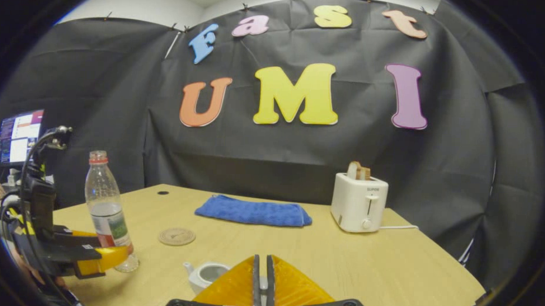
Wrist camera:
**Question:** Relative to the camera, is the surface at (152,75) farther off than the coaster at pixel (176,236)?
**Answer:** yep

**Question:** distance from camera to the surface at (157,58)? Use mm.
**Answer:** 1052 millimeters

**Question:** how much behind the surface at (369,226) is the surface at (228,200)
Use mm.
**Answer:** 232 millimeters

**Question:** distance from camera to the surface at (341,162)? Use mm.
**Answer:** 680 millimeters

